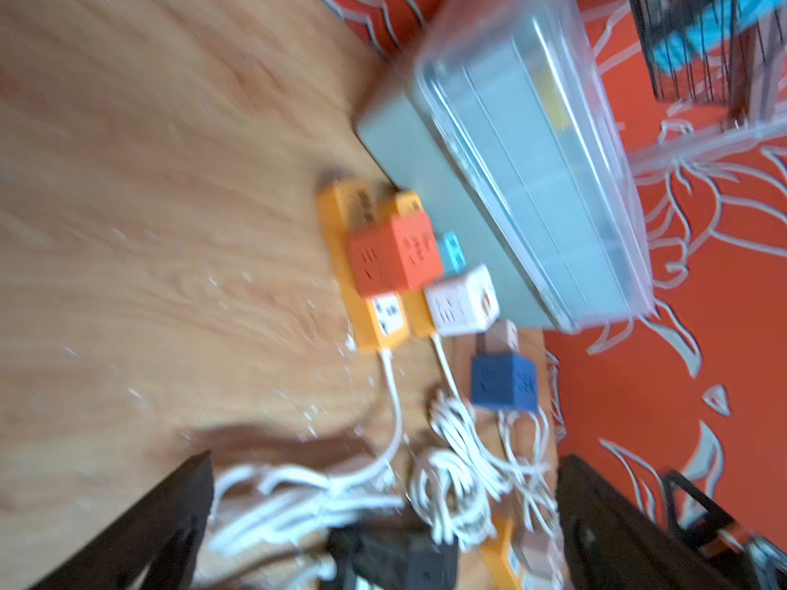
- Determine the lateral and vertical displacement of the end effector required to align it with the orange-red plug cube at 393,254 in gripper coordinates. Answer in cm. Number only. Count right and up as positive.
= (+1.2, -3.1)
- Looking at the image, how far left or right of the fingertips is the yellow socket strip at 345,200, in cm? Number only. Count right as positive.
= -3.3
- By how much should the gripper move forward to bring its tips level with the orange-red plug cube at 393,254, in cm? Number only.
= 20.8
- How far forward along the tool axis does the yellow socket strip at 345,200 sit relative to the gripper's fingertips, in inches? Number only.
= 10.4
